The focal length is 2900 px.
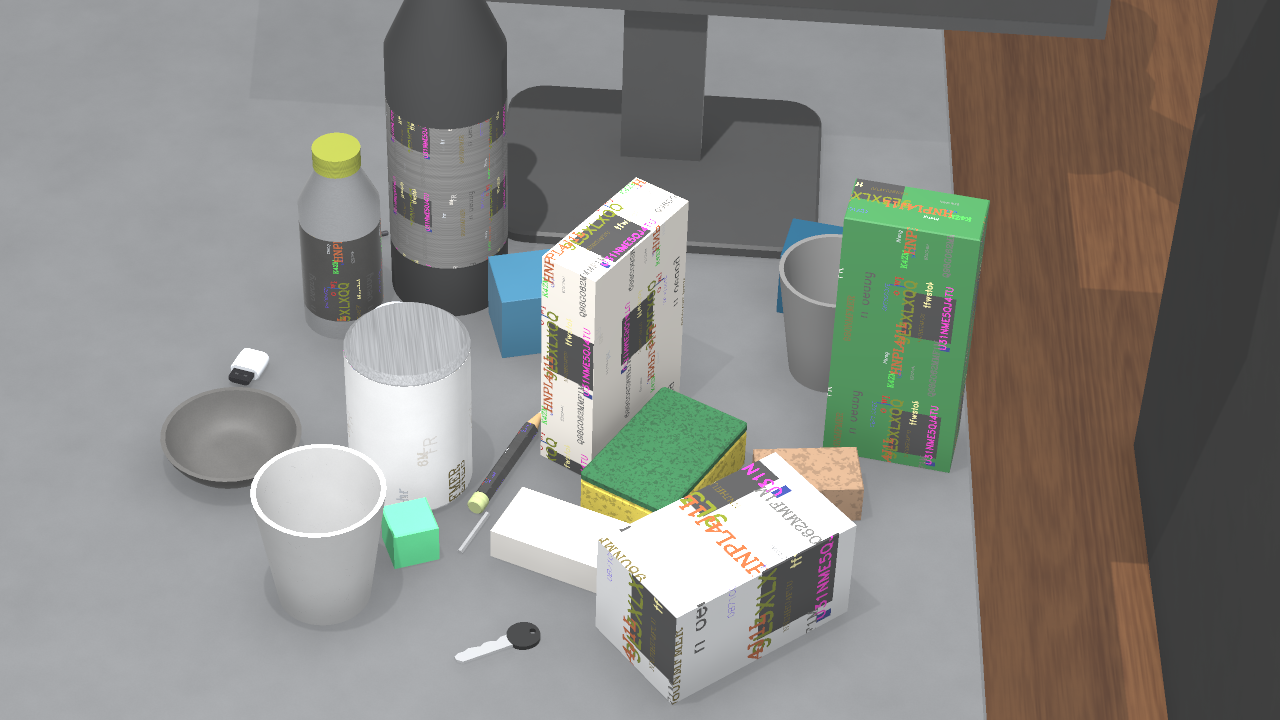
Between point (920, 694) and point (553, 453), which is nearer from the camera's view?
point (920, 694)

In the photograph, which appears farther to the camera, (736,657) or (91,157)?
(91,157)

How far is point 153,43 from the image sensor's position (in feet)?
6.867

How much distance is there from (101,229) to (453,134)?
0.962 ft

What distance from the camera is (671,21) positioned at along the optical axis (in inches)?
75.36

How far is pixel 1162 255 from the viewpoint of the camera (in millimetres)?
3097

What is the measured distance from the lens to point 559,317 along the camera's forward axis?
1.692 m

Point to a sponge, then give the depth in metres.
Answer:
(662, 457), 1.726 metres

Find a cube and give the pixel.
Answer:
[410,533]

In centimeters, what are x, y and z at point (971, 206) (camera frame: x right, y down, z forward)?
(19.2, -8.9, 167.6)

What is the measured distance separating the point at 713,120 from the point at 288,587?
0.544 m

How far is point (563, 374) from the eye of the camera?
1.718 m

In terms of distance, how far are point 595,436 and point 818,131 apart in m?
0.378

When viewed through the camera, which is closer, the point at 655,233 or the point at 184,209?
the point at 655,233

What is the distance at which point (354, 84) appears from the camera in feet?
6.764

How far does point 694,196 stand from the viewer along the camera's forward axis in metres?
1.958

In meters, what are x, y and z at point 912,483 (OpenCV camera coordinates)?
(0.166, 0.075, 1.765)

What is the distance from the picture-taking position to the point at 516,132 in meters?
2.007

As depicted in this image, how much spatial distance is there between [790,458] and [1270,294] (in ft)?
2.104
